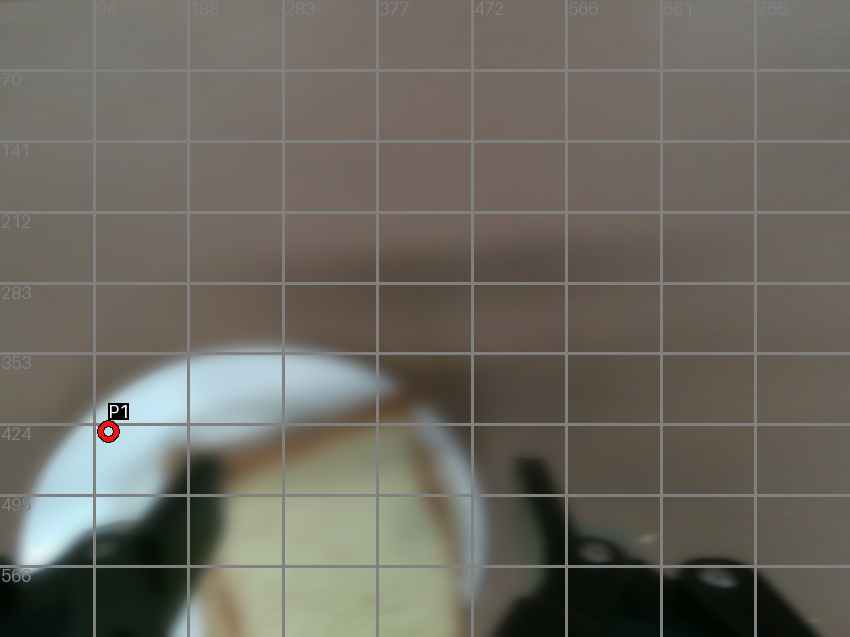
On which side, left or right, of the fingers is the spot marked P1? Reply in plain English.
Pretty sure it's left.

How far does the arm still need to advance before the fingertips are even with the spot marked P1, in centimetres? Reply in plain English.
12.3 cm in the pointing direction.

